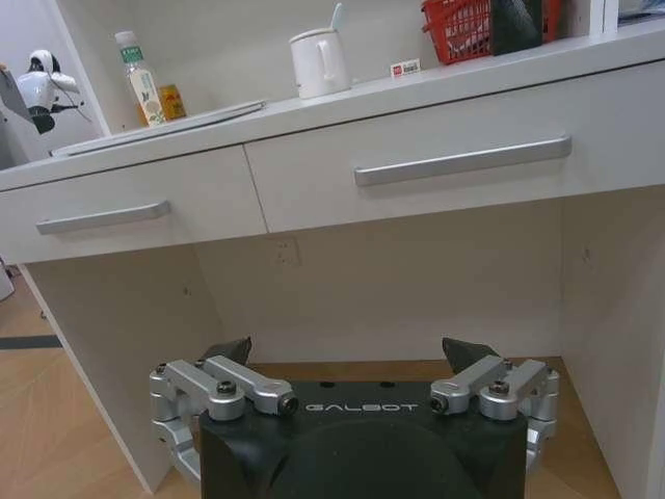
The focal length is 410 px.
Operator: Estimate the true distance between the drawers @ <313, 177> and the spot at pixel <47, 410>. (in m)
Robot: 1.383 meters
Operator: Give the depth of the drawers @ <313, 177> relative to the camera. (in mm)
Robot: 488 millimeters
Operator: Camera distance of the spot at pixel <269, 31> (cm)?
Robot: 95.2 centimeters
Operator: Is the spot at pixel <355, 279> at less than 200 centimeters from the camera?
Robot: yes
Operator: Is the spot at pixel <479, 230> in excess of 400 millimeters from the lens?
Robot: yes
